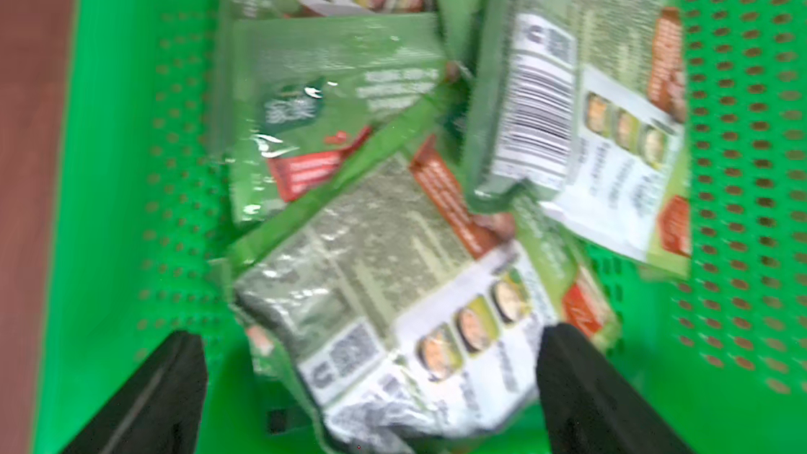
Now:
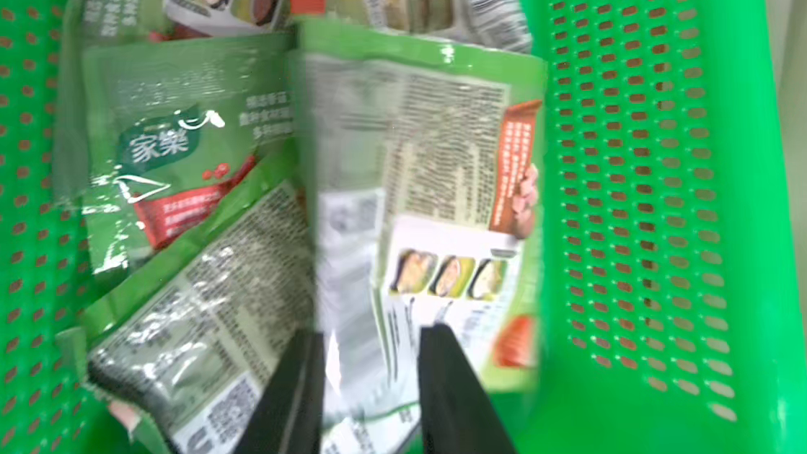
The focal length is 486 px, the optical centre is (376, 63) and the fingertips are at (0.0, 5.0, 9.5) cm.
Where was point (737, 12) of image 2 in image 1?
out of view
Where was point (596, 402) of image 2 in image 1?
[706, 401]
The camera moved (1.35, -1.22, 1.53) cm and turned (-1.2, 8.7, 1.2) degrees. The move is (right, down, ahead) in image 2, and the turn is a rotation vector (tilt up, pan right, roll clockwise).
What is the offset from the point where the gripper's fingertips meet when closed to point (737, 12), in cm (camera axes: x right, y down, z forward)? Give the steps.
In image 1: out of view, so can't triangulate
Depth ≈ 18.4 cm
Right of the camera = (x − centre x) × depth / focal length = (737 − 376) × 18.4 / 486 = 13.7 cm
Down from the camera = (y − centre y) × depth / focal length = (12 − 63) × 18.4 / 486 = -1.9 cm
From the fingertips = (right, down, depth) − fingertips = (13.7, -1.9, 18.4) − (0.0, 5.0, 9.5) = (13.7, -6.9, 8.9) cm
Would the fingertips close on that exact spot? no
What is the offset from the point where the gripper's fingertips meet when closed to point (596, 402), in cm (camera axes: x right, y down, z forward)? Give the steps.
In image 1: (706, 401)
Lens distortion: small
Corrected for the turn = (706, 401) rotated by (1.2, -8.7, -1.2) degrees = (610, 353)
Disparity in y = 353 − 402 = -49 px
Pixels from centre = 353 − 63 = 290 px
Depth = (focal length × move down − pixels from centre × move ahead) / disparity = (486 × (-1.22) − 290 × 1.53) / (-49) = (-592.92 − 443.7) / (-49) = -1036.62 / (-49) = 21.2 cm
Right of the camera ≈ 9.6 cm
Down from the camera ≈ 13.8 cm
From the fingertips = (right, down, depth) − fingertips = (9.6, 13.8, 21.2) − (0.0, 5.0, 9.5) = (9.6, 8.8, 11.7) cm
Would the fingertips close on that exact spot? no
